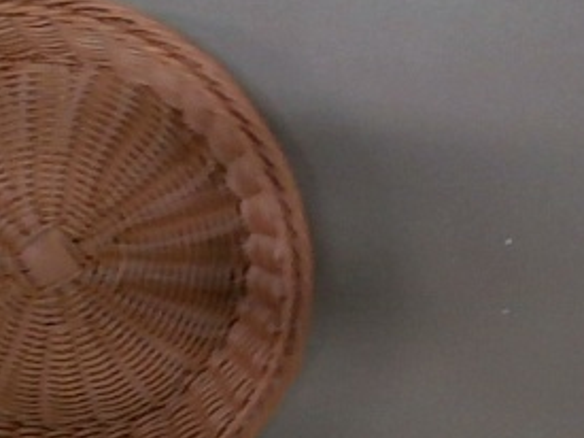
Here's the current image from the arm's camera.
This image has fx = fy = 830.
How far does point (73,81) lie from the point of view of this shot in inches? 18 inches
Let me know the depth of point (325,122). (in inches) 18 inches
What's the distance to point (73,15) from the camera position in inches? 16 inches
